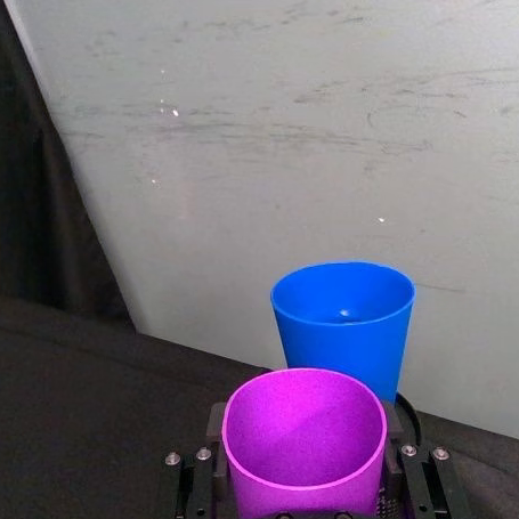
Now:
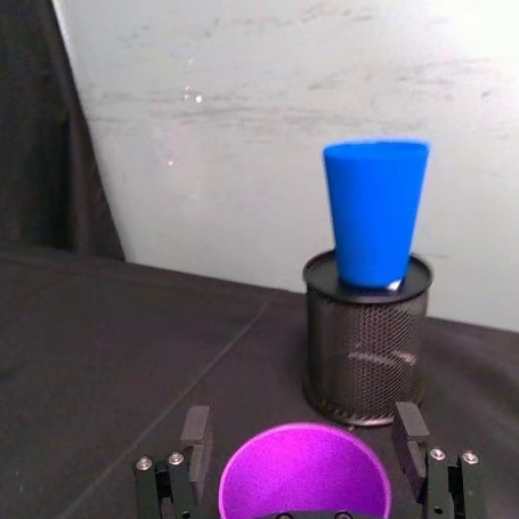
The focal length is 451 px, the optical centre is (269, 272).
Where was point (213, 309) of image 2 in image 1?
[182, 402]
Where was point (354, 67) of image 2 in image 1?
[346, 78]
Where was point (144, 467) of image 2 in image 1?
on the gripper
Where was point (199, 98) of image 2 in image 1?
[175, 112]
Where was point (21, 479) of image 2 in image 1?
out of view
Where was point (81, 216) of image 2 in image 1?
[65, 239]
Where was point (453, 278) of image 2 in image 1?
[469, 314]
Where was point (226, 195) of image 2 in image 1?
[214, 216]
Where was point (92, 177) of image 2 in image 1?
[74, 197]
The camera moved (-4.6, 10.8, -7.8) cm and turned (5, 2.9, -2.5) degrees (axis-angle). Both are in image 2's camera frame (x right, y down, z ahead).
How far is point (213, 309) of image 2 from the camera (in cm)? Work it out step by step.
Match in image 1: (182, 402)
Lens distortion: small
With the camera's turn undone = (182, 402) rotated by (-5, -2.9, 2.5) degrees = (148, 443)
Parallax in y = 443 - 309 = 134 px
Pixels from centre = 443 - 272 = 171 px
Depth = (focal length * move down - pixels from centre * move ahead) / parallax = (451 * 10.8 - 171 * (-7.8)) / 134 = (4870.8 - (-1333.8)) / 134 = 6204.6 / 134 = 46.3 cm
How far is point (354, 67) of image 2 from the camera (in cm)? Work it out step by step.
Match in image 1: (346, 78)
Lens distortion: small
With the camera's turn undone = (346, 78) rotated by (-5, -2.9, 2.5) degrees = (328, 127)
Parallax in y = 127 - 67 = 60 px
Pixels from centre = 127 - 272 = -145 px
Depth = (focal length * move down - pixels from centre * move ahead) / parallax = (451 * 10.8 - (-145) * (-7.8)) / 60 = (4870.8 - 1131) / 60 = 3739.8 / 60 = 62.3 cm
